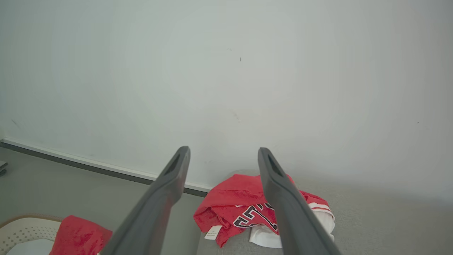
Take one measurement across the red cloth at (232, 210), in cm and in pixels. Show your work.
Physical size ≈ 11.9 cm
Edge pixels: (226, 180), (238, 234)
Size in pixels = √((238 − 226)² + (234 − 180)²) = 55 px
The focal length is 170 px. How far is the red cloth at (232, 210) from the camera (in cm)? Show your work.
Distance = focal length × physical size / size in pixels = 170 × 11.9 / 55 = 36.8 cm
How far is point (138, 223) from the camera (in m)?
0.06
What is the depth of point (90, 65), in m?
0.51
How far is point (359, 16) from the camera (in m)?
0.37
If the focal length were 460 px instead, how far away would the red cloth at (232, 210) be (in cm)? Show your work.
Distance = focal length × physical size / size in pixels = 460 × 11.9 / 55 = 99.5 cm
